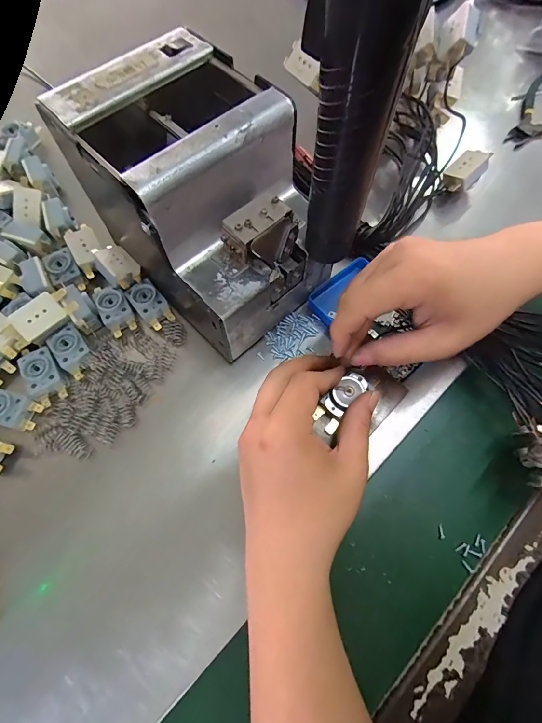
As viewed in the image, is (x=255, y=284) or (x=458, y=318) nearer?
(x=458, y=318)

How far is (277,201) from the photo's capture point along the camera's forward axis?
0.811 ft

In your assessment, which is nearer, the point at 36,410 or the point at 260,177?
the point at 260,177

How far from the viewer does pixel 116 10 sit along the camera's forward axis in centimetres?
53.3

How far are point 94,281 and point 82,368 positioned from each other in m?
0.09

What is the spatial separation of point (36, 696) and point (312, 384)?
26.4cm

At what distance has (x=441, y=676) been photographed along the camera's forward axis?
24.6cm

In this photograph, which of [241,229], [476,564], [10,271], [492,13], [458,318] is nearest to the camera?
[458,318]

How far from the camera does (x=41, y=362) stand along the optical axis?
0.30 metres

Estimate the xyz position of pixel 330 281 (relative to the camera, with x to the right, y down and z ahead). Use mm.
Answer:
(55, -75, 331)

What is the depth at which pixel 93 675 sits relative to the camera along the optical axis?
231 millimetres

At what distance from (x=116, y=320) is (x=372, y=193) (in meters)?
0.35

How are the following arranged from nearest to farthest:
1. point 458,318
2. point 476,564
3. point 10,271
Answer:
point 458,318 < point 476,564 < point 10,271

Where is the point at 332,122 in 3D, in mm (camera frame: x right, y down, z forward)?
(31, -121, 180)

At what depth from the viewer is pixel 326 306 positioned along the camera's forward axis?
0.32m

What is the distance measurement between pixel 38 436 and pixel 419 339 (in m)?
0.30

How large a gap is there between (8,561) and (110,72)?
35.4cm

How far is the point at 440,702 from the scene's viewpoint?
0.24 m

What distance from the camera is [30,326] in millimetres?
293

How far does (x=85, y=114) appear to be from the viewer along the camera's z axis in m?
0.23

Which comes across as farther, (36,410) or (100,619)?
(36,410)

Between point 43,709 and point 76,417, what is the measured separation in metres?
0.19

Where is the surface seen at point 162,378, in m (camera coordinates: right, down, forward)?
(-0.094, 0.014, 0.310)
